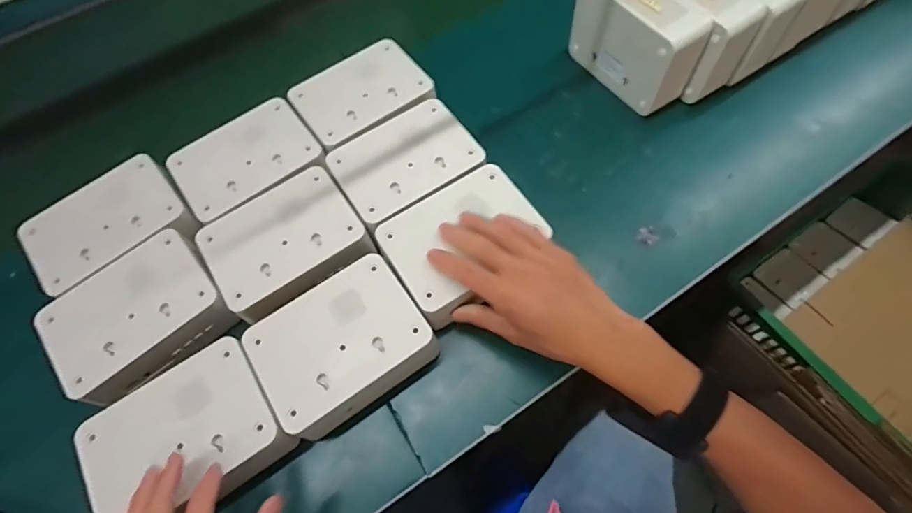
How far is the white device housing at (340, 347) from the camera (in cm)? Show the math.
Endpoints: (266, 394), (413, 302)
Real span ≈ 15.6 cm
Span in the image = √((413 − 266)² + (394 − 302)²) = 173 px
Focal length ≈ 450 px
Distance from the camera = focal length × real span ÷ span in the image = 450 × 15.6 ÷ 173 = 40.6 cm
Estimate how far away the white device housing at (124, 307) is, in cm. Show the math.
Endpoints: (54, 371), (206, 273)
Real span ≈ 16.6 cm
Span in the image = √((206 − 54)² + (371 − 273)²) = 181 px
Distance from the camera = focal length × real span ÷ span in the image = 450 × 16.6 ÷ 181 = 41.3 cm
